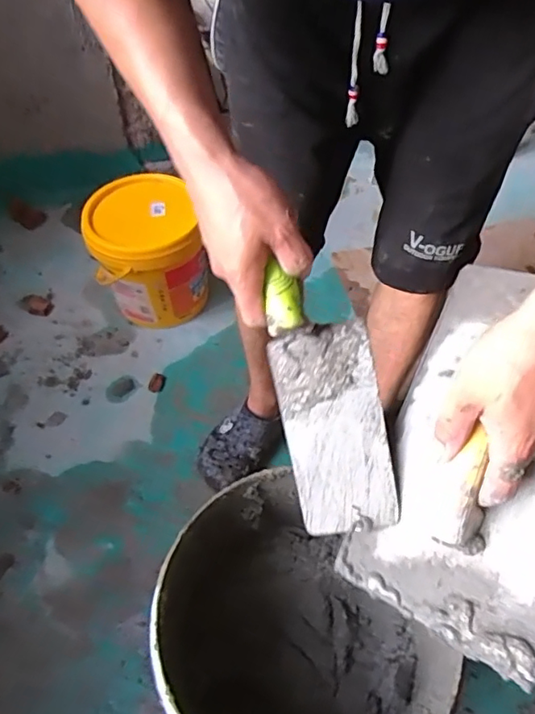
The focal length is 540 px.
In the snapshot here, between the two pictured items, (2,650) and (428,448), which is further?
(2,650)

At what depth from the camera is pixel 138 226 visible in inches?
42.46

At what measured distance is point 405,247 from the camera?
70.4cm

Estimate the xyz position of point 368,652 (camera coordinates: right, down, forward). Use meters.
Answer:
(0.133, 0.388, 0.707)

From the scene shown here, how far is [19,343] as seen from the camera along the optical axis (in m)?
1.191

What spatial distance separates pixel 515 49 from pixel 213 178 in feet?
1.129

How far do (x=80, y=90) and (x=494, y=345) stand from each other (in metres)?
1.272

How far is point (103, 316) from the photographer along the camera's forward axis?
1241 millimetres

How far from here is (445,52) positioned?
52.3cm

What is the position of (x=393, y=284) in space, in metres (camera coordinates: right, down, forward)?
(0.178, -0.103, 0.758)

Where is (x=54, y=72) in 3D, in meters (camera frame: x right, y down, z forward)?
(-0.489, -0.654, 1.235)

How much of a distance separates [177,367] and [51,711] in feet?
2.038

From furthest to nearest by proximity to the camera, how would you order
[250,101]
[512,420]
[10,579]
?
[10,579] > [250,101] > [512,420]

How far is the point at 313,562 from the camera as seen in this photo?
73.4 cm

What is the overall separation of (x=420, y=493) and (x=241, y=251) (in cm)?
24.4

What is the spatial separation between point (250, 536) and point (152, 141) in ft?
3.632

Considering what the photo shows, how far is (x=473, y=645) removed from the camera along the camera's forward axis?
381mm

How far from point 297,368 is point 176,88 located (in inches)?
9.76

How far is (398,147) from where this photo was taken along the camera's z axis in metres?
0.657

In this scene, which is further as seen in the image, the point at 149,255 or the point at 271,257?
the point at 149,255

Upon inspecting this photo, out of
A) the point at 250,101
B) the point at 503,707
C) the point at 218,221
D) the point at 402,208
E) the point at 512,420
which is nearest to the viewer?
the point at 512,420

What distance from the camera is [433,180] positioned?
629mm

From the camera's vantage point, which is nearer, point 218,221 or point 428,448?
point 218,221
